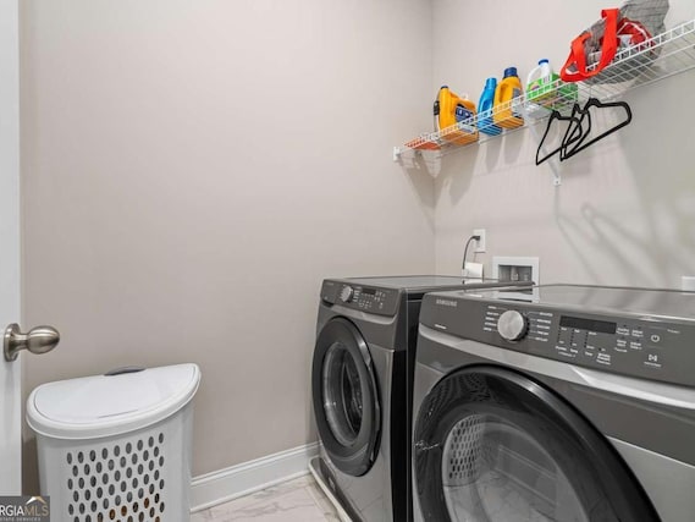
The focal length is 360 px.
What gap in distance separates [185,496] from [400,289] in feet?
3.07

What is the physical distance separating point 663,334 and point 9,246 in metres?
1.11

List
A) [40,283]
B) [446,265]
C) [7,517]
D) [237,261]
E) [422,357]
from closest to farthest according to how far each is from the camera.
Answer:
[7,517], [422,357], [40,283], [237,261], [446,265]

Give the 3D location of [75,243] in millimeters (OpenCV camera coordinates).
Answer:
(-964, -61, 1337)

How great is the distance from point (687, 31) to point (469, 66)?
1017 millimetres

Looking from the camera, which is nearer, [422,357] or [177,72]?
[422,357]

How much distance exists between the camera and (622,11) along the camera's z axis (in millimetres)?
1064

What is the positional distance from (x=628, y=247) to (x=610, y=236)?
73 mm

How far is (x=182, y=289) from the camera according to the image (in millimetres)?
1511

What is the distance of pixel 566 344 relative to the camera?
655 mm

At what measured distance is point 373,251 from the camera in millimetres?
1948

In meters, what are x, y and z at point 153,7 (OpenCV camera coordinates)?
(-0.76, -0.99, 1.47)

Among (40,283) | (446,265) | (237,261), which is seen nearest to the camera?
(40,283)

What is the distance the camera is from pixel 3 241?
25.8 inches

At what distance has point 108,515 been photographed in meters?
1.04

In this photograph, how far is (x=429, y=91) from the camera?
212cm

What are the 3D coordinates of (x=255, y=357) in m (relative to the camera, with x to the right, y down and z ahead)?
(-0.41, 0.43, 1.65)

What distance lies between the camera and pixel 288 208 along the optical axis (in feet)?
5.67

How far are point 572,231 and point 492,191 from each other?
1.47 ft

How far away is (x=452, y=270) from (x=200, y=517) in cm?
160

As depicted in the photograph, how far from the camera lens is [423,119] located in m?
2.11

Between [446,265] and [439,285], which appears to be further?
[446,265]

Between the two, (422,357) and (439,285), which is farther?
(439,285)
